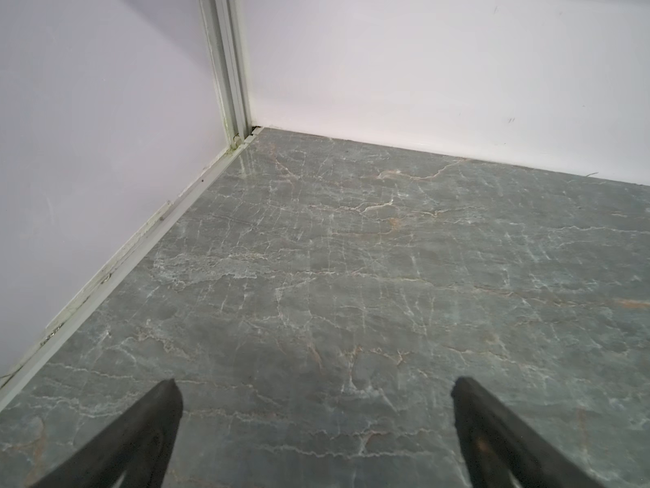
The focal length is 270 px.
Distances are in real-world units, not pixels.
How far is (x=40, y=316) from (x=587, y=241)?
0.519m

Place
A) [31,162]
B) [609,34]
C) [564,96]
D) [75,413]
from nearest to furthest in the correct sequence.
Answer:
[75,413], [31,162], [609,34], [564,96]

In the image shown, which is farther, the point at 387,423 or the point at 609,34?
the point at 609,34

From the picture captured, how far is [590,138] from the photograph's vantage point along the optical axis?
0.372m

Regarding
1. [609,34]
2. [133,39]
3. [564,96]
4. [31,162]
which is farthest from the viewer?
[564,96]

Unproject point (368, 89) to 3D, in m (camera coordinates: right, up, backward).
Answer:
(0.061, 0.207, -0.395)

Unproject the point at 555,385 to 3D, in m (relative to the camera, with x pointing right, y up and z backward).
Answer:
(0.152, -0.087, -0.192)

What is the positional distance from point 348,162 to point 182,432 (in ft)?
1.047

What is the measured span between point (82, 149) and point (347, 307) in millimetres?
277

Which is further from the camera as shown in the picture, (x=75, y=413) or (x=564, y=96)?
(x=564, y=96)

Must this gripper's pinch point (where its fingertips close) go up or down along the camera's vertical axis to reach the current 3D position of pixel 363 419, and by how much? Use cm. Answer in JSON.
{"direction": "down", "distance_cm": 5.1}

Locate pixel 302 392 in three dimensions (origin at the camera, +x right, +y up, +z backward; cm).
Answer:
(-1.5, -9.0, -18.0)

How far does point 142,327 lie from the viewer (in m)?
0.202

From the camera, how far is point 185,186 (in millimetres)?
377

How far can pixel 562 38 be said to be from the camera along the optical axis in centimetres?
32.0

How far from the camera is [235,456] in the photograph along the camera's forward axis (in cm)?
15.6

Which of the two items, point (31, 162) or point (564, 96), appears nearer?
point (31, 162)

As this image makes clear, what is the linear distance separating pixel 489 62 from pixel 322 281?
33.4 cm

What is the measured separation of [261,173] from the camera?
1.140 feet

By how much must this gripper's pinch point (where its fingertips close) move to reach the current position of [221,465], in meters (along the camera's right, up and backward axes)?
(-0.052, -0.067, -0.058)

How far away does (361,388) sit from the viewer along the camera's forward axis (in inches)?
7.24

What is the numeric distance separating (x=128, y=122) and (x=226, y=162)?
0.115 metres

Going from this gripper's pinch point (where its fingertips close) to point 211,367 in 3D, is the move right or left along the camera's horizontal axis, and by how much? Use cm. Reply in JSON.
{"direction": "left", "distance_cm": 7.3}

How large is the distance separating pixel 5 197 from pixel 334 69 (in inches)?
14.92

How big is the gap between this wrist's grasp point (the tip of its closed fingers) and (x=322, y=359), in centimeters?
10.4

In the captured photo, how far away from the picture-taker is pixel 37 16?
19.4cm

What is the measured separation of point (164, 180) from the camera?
340 mm
